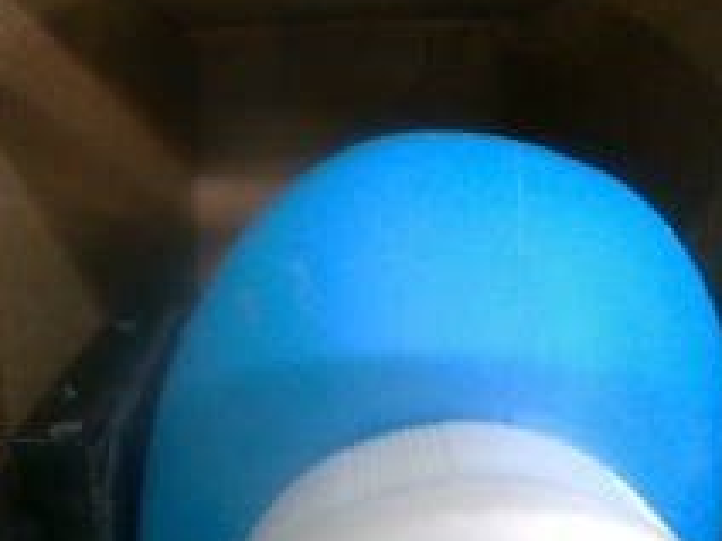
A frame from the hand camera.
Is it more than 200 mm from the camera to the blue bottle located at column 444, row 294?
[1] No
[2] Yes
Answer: [1]
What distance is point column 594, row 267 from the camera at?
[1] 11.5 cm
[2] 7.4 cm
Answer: [2]
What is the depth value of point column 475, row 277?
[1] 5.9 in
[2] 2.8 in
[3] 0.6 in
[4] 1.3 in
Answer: [2]
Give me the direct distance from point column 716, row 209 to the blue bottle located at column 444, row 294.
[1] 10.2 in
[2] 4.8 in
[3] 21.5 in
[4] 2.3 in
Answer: [4]
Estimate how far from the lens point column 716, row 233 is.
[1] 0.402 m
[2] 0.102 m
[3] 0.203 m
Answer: [2]
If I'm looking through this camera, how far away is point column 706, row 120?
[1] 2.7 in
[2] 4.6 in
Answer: [2]
